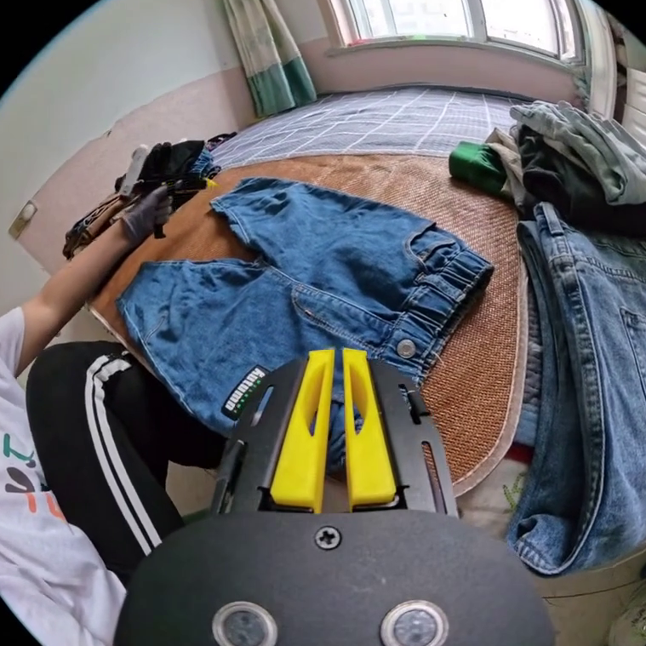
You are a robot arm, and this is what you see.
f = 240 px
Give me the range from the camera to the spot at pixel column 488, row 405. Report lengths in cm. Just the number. 19.7
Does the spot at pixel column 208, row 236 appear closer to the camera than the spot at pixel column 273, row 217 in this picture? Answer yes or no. no
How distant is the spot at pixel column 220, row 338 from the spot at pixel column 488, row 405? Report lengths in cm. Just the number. 36.0
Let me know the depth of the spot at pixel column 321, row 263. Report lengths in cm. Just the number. 35.2
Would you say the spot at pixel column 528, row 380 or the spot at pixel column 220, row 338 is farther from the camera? spot at pixel column 220, row 338
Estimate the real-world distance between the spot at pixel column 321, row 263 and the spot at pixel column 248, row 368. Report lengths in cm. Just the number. 18.0
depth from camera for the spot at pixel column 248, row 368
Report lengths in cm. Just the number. 29.8
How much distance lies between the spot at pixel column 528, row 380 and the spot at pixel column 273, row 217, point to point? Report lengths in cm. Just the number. 51.8
